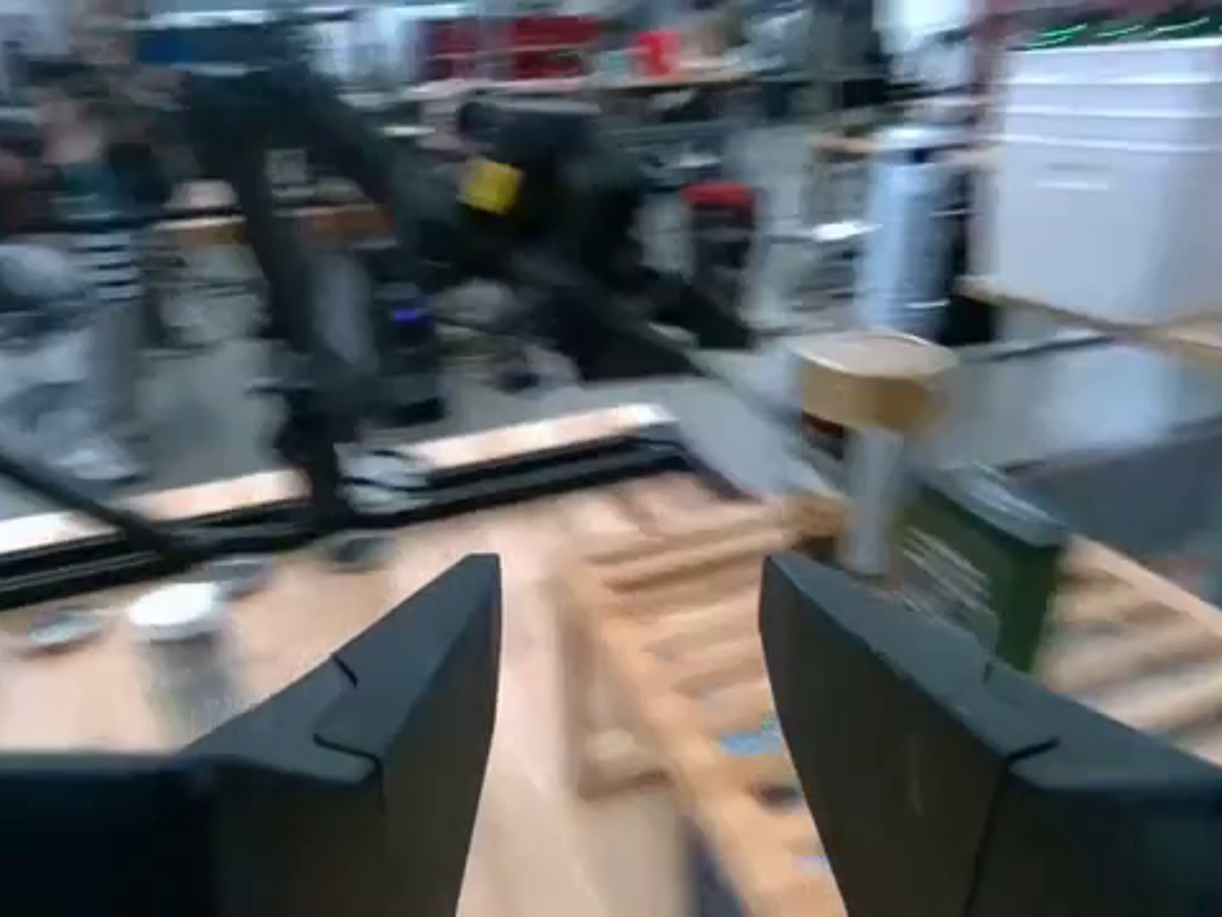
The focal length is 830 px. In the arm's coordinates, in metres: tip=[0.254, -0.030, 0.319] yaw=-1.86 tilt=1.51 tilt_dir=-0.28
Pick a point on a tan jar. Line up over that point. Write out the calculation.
Tan jar: at (864, 421)
Spot straight below the gripper: below the picture
Offset right in the picture: about 0.112 m
Offset up in the picture: about 0.221 m
Picture right, in the arm's axes = (cos(yaw), sin(yaw)) = (cos(-1.86), sin(-1.86)) = (-0.285, -0.958)
Picture up, in the arm's axes = (-sin(yaw), cos(yaw)) = (0.958, -0.285)
Move = offset right * picture right + offset up * picture up = 0.112 * (-0.285, -0.958) + 0.221 * (0.958, -0.285) = (0.180, -0.170) m
New position = tip + move = (0.254, -0.030) + (0.180, -0.170) = (0.434, -0.200) m
Length of the move = sqrt(0.180^2 + (-0.170)^2) = 0.248 m
Lined up before the move (within 0.02 m)? 0.248 >= 0.02, so no
